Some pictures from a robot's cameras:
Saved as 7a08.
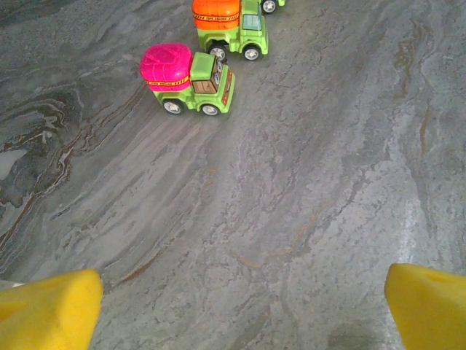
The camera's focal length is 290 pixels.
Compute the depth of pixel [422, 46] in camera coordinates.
19.3 cm.

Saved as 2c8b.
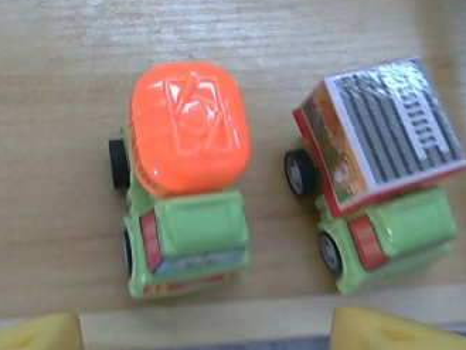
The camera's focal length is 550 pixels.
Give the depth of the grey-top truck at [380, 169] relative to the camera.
12.3 cm.

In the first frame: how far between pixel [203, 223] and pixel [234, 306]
4.3 cm.

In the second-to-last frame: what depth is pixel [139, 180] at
16.2 cm.

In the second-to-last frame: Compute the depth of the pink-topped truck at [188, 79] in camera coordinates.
15.9 cm.

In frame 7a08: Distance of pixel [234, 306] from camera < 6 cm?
Nope.

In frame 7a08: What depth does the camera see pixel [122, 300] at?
13.5 cm.

